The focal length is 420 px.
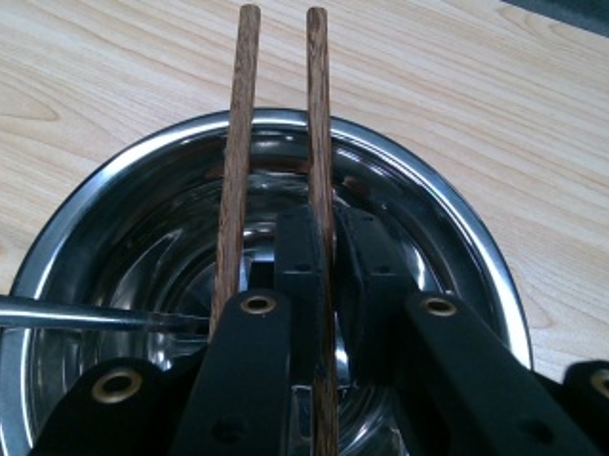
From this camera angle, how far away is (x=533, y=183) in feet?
0.636

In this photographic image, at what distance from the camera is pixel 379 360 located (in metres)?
0.078

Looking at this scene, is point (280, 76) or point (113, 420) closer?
point (113, 420)

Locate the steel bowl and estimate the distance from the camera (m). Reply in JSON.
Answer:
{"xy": [181, 266], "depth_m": 0.144}

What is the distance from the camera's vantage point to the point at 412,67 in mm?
214

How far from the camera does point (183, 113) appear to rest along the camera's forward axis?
0.628ft

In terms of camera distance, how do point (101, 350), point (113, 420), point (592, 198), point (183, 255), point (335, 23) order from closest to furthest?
1. point (113, 420)
2. point (101, 350)
3. point (183, 255)
4. point (592, 198)
5. point (335, 23)

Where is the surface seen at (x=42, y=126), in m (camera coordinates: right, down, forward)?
(-0.118, -0.046, 0.182)

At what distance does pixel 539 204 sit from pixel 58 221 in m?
0.191

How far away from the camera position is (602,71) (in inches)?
8.88

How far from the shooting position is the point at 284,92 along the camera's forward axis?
0.202 meters

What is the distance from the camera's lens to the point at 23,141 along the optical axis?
17.8cm

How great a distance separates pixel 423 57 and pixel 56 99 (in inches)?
7.18

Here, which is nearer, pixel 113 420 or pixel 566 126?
pixel 113 420

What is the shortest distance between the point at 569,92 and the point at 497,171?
6.9cm

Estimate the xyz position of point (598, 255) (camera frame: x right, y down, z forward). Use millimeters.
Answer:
(127, 12, 183)

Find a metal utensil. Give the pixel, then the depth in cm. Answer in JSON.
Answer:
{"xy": [2, 308], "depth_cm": 9.7}

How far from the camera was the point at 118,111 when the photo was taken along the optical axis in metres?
0.188

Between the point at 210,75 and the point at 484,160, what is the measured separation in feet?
0.452
